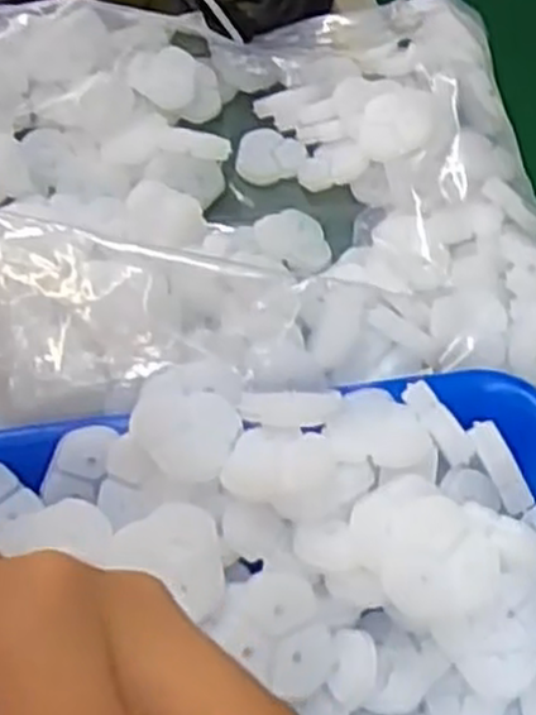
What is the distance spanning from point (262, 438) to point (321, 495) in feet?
0.097

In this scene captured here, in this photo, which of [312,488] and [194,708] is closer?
[194,708]

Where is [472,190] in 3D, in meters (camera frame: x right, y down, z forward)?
(0.098, -0.081, 0.454)

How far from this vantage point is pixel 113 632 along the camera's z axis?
0.196 meters

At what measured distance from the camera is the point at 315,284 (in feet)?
1.404

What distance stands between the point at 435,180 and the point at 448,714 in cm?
24.4

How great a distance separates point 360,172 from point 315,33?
98mm

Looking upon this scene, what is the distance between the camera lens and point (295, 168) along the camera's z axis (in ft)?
1.641

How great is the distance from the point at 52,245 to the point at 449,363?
0.161 meters

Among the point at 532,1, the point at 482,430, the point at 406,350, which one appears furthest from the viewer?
the point at 532,1

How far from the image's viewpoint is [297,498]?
320 mm

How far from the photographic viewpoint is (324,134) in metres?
0.499

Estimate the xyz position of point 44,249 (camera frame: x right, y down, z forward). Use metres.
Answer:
(-0.085, -0.042, 0.382)

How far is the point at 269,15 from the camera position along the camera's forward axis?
0.526m

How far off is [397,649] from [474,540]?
1.74 inches

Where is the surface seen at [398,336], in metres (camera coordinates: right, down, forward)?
(0.054, -0.009, 0.397)

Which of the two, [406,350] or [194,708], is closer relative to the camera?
[194,708]

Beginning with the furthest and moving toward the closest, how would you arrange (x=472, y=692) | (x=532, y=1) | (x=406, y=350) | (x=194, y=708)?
(x=532, y=1) > (x=406, y=350) > (x=472, y=692) > (x=194, y=708)

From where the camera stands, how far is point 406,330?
393 millimetres

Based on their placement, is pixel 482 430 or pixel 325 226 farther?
pixel 325 226

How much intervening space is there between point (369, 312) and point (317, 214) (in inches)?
3.62

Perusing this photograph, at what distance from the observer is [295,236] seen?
457 millimetres

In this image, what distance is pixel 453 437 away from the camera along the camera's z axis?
345 mm
